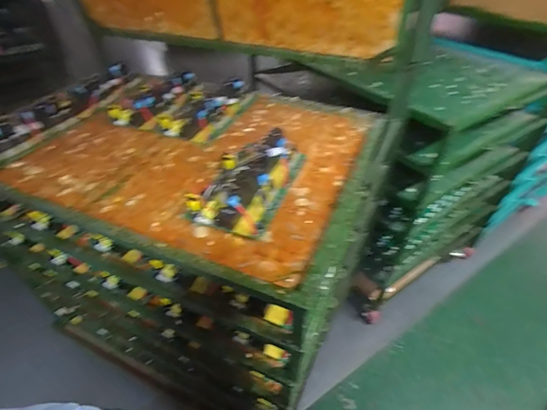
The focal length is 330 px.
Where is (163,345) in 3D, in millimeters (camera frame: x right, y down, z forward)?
(-274, 350, 816)

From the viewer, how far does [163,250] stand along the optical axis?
18.57 inches

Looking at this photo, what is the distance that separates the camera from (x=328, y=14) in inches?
26.81

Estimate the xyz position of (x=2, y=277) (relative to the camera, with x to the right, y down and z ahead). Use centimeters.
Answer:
(-115.9, 31.0, 139.7)

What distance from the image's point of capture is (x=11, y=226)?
2.304ft

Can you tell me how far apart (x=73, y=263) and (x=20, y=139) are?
0.937 feet

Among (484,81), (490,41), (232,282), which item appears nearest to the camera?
(232,282)

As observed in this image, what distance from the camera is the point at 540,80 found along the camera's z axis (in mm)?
929

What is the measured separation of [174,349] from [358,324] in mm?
787

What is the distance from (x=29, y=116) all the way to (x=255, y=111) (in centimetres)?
50.0

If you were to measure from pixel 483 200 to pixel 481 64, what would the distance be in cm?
46.2

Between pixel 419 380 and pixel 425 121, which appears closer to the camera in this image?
pixel 425 121

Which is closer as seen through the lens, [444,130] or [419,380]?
[444,130]

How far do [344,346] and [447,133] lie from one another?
0.932 m

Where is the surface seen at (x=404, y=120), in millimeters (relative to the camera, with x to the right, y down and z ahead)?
(304, -195, 756)

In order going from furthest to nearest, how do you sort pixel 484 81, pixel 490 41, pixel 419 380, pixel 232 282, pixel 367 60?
pixel 490 41 > pixel 419 380 > pixel 484 81 > pixel 367 60 > pixel 232 282

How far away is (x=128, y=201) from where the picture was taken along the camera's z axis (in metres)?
0.571

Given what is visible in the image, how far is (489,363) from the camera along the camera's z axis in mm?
1191

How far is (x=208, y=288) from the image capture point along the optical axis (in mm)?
554

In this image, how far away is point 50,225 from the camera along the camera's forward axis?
68.1 centimetres

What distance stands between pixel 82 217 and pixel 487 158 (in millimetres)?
1188

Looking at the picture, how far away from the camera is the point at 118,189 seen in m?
0.596

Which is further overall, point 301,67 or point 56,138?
point 301,67
